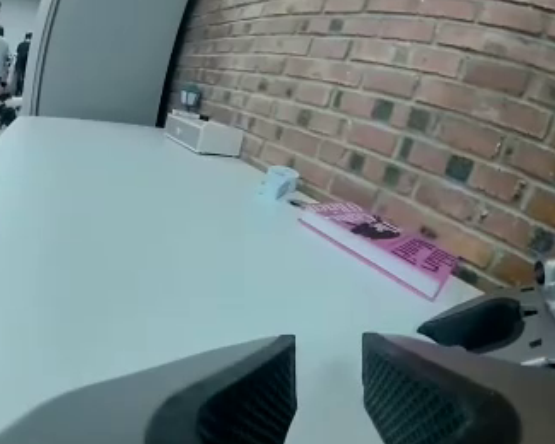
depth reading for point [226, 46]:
79.2cm
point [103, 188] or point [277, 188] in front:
point [103, 188]
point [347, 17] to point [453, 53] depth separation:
13.5cm
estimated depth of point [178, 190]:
41.7cm
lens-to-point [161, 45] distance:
90.9cm
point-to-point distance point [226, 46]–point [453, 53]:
73.6cm
